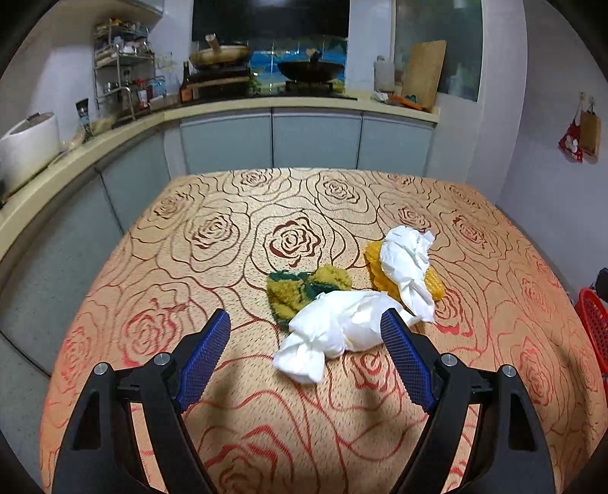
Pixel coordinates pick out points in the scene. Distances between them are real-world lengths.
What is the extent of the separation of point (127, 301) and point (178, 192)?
0.23 m

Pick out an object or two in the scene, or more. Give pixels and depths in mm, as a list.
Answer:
- white tissue [338,330]: 136 mm

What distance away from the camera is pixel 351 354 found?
15.5 centimetres

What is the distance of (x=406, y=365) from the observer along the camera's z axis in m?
0.08

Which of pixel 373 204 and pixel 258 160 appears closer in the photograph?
pixel 373 204

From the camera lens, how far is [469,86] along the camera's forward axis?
572mm

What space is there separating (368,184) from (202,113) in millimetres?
714

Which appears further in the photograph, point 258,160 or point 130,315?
point 258,160

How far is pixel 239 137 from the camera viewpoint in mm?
797

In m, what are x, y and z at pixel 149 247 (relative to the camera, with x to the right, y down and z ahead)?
(-0.183, -0.006, 0.235)

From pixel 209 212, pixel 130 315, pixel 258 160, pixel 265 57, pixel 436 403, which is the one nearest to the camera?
pixel 436 403

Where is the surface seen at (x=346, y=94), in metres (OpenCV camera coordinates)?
(0.237, -0.877, 1.071)

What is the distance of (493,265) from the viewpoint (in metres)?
0.23

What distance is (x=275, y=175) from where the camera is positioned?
37.7 cm

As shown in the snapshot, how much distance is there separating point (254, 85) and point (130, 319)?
1.38 m

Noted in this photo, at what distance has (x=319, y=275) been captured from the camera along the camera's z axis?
0.17 meters

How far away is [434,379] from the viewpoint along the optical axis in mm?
64

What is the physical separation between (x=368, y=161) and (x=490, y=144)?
564 millimetres
